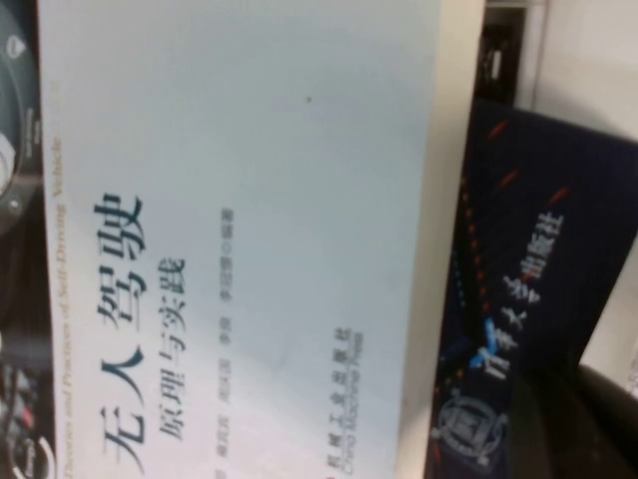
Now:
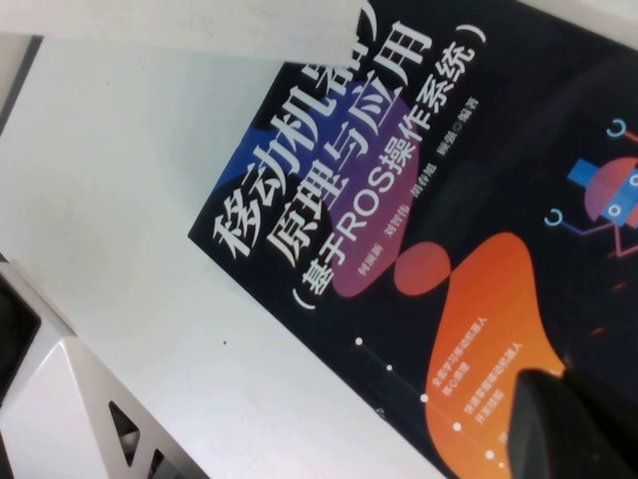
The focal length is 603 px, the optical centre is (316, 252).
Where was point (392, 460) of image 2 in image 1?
out of view
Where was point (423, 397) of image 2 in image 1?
out of view
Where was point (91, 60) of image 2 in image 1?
out of view
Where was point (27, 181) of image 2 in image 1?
out of view
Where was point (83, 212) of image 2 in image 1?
out of view
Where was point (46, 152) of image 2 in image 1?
out of view
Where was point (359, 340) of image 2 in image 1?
out of view
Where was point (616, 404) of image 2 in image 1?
on the gripper
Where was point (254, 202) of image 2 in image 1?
out of view
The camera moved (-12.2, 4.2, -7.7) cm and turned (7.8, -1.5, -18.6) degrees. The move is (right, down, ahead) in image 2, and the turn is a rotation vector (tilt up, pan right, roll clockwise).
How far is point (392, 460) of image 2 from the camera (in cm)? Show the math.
In image 1: out of view, so can't triangulate
Depth ≈ 32.2 cm
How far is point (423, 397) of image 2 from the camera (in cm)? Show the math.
In image 1: out of view, so can't triangulate
Depth ≈ 24.4 cm
